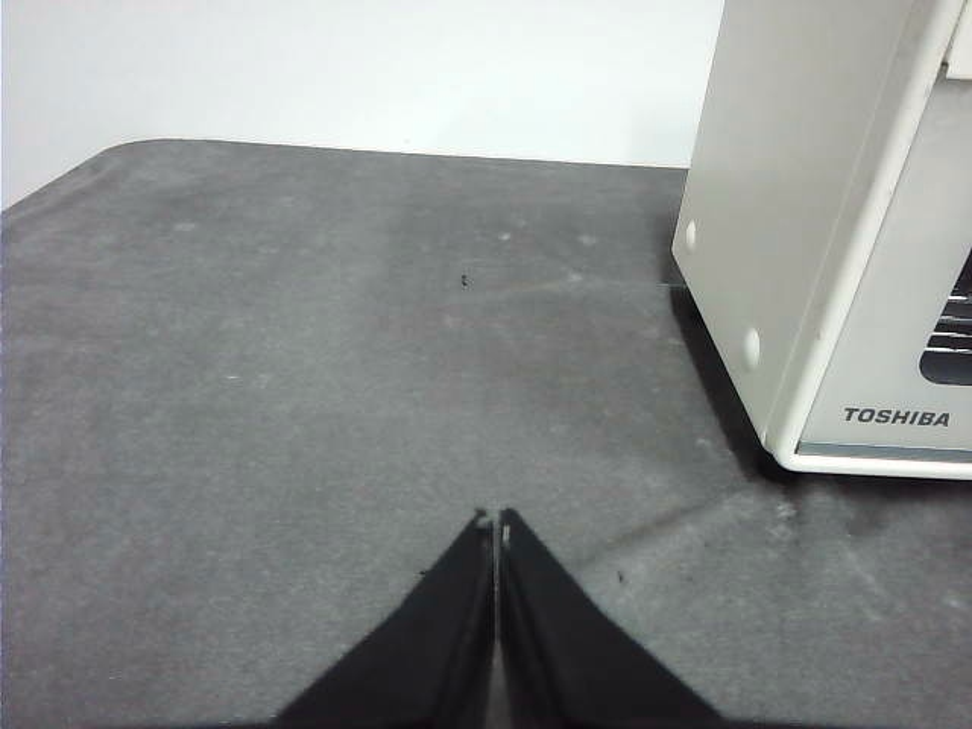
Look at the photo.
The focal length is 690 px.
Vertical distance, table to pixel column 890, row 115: 6.4 inches
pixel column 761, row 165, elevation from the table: 4.8 inches
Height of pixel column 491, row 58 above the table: 3.7 inches
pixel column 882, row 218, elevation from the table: 5.2 inches
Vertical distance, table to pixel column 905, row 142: 6.1 inches
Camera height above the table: 8.2 inches
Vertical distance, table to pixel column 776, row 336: 2.8 inches
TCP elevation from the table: 4.6 inches
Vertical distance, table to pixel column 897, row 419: 2.0 inches
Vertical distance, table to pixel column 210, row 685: 0.0 inches
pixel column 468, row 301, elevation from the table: 0.0 inches
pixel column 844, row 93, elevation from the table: 6.4 inches
